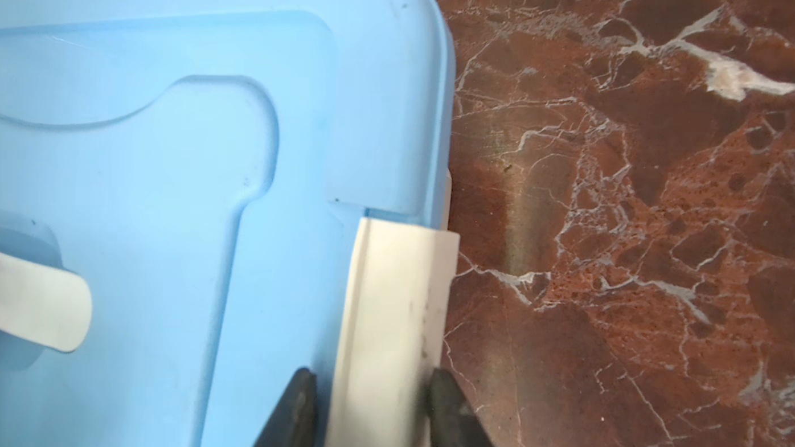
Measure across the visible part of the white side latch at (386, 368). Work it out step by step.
Physical size ≈ 2.2 cm
Opposite edges: (336, 360), (430, 375)
Size in the image = sqrt((430 - 336)^2 + (375 - 360)^2) = 95 px
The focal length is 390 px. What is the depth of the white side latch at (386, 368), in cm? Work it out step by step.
Distance = focal length * physical size / size in the image = 390 * 2.2 / 95 = 9.0 cm
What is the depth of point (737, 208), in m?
0.21
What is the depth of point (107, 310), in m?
0.13
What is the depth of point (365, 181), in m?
0.10
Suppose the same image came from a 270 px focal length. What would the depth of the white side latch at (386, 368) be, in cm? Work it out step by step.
Distance = focal length * physical size / size in the image = 270 * 2.2 / 95 = 6.3 cm
